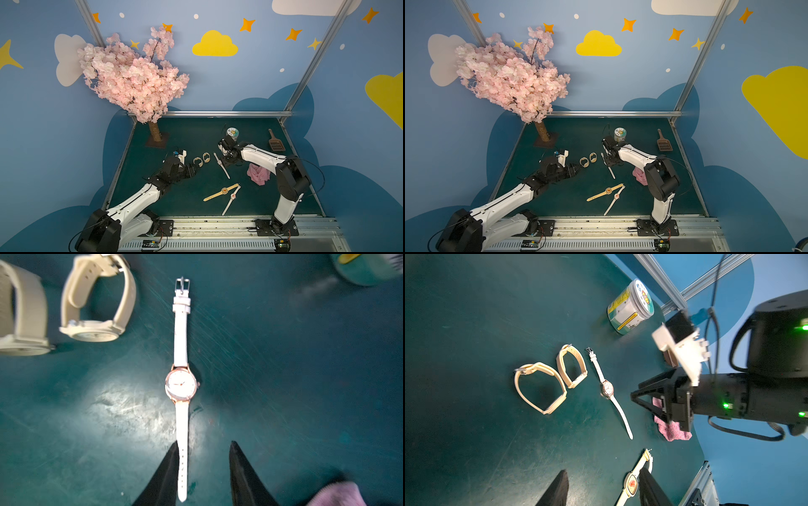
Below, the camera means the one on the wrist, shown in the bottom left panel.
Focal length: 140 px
Question: Along the hand's own axes, what displacement gets it to the white-strapped watch @ (181, 341)?
Answer: 0.019 m left / 0.055 m up / 0.063 m forward.

